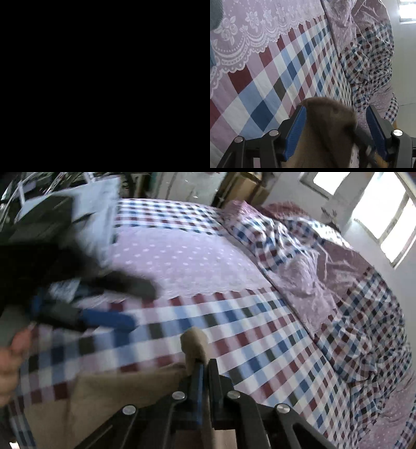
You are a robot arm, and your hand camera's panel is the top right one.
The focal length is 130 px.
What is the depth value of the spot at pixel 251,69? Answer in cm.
The spot at pixel 251,69 sits about 12.1 cm away.
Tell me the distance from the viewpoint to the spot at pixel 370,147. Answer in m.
0.147 m.
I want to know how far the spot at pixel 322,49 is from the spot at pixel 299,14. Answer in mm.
Around 141 mm.
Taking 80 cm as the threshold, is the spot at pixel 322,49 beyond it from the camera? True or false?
False.
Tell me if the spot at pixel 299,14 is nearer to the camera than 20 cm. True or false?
False.
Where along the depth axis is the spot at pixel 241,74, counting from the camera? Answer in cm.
It's roughly 10.8 cm from the lens.
